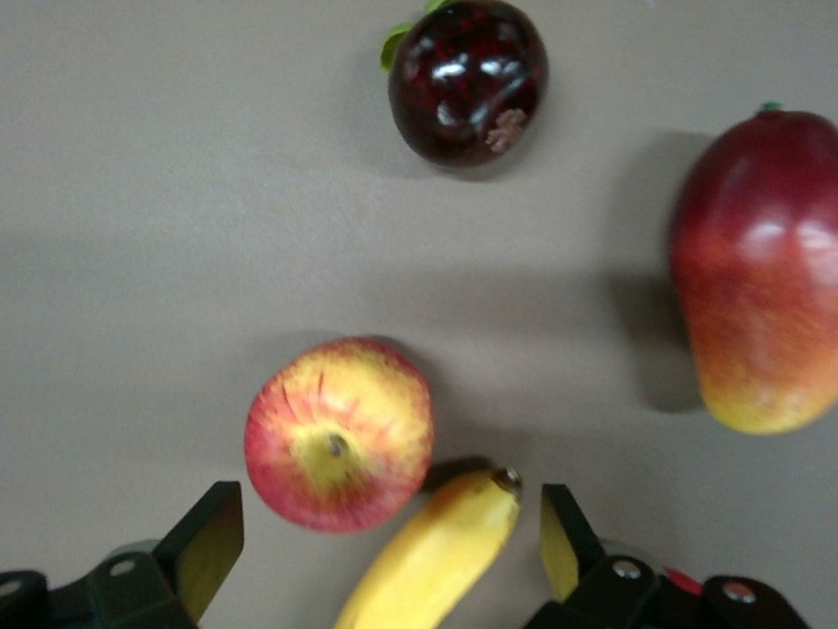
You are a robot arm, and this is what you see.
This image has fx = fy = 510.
To aim the arm at the mango located at (760, 270), jog it 5.0 in right and 3.1 in up.
For alignment with the dark fruit located at (465, 79), the direction of travel is right.
The move that takes the tool tip to the apple located at (338, 433), in its own frame, is 0.8 in left, 0.8 in up and 0.7 in forward.
Looking through the camera, the mango located at (760, 270) is about 6.8 in away.
Viewed through the wrist-mounted camera, the dark fruit located at (465, 79) is displaced vertically from the gripper's boresight by 5.7 in up.
